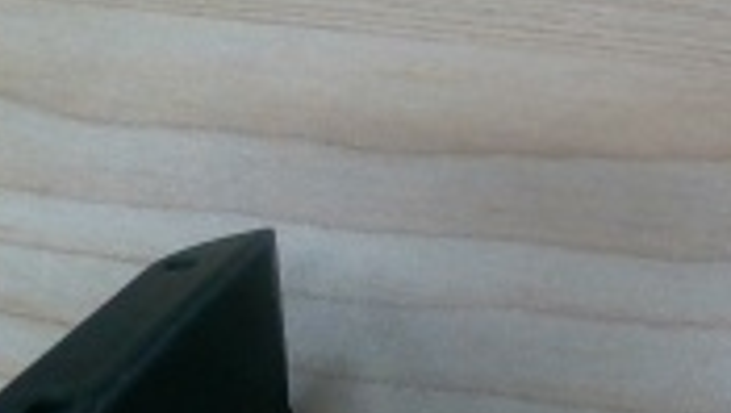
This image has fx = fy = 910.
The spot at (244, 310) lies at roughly 0.096 m from the camera.
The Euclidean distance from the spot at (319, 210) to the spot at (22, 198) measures 0.050 m.
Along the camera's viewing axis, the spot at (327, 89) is 0.162 m out.
